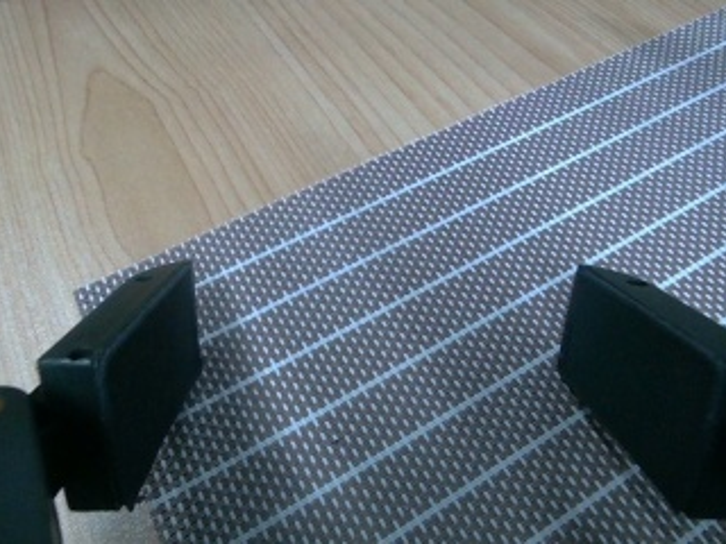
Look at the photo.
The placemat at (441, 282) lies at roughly 11.4 cm from the camera.
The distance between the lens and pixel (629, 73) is 15.1 cm.
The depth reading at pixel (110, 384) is 5.9 cm.
